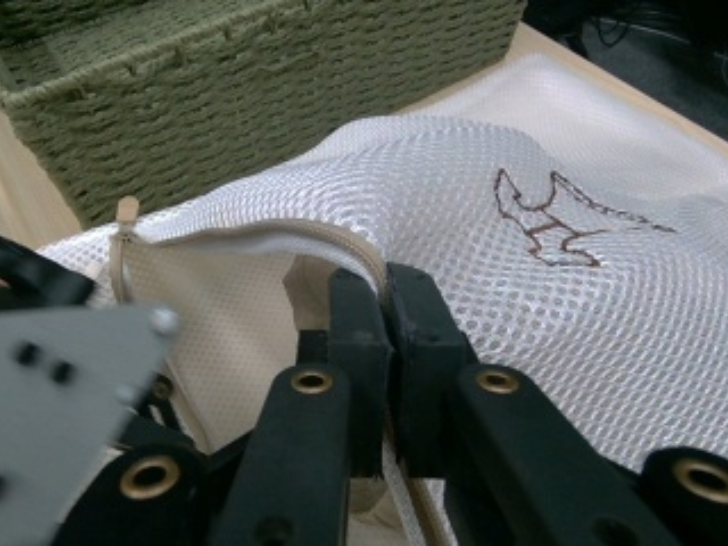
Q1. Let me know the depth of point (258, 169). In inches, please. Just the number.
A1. 13.4

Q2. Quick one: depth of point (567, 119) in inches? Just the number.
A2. 15.8

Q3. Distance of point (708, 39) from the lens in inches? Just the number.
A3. 66.9

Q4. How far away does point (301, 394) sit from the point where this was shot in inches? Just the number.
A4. 2.7

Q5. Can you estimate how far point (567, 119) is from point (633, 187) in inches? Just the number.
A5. 3.1

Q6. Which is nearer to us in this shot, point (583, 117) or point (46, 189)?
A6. point (46, 189)

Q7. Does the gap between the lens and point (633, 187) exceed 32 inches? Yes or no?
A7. no

